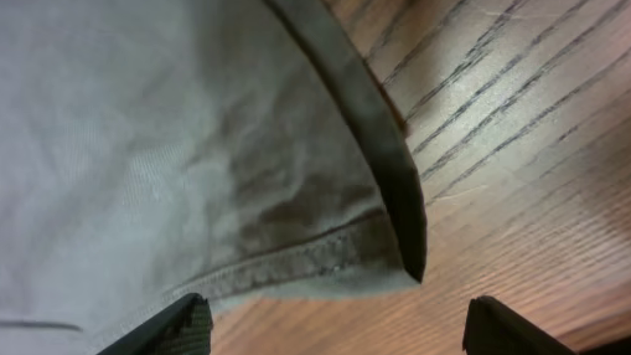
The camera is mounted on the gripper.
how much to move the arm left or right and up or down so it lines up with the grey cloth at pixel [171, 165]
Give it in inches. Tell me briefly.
Roughly 2.2 inches to the left and 0.7 inches up.
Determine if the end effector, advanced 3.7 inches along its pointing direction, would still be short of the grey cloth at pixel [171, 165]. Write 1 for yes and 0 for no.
0
